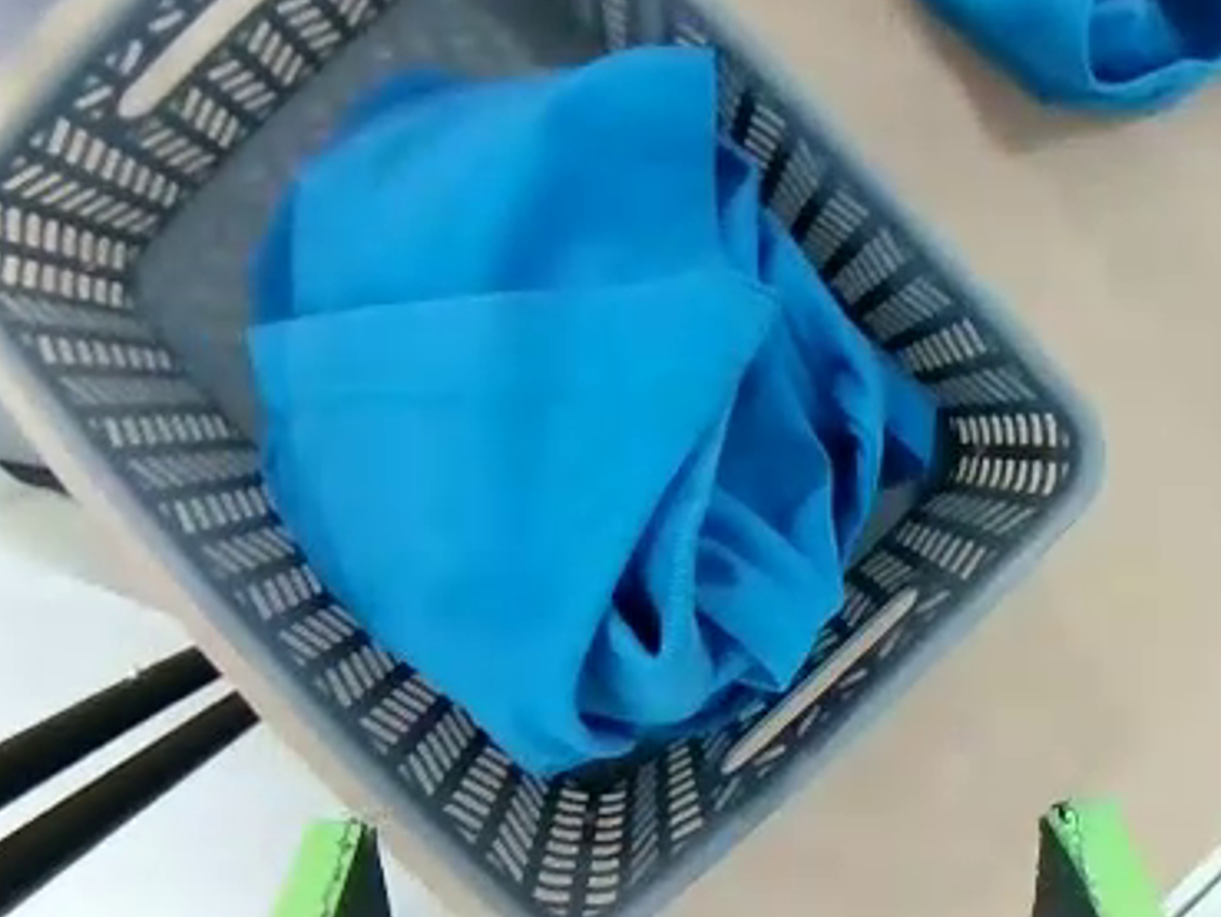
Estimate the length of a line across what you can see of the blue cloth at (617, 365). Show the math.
True size ≈ 17.4 cm
Edges: (313, 560), (798, 250)
Size in the image = √((798 − 313)² + (560 − 250)²) = 576 px
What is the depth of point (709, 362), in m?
0.280
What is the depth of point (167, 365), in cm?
41.2
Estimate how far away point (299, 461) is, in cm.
34.5
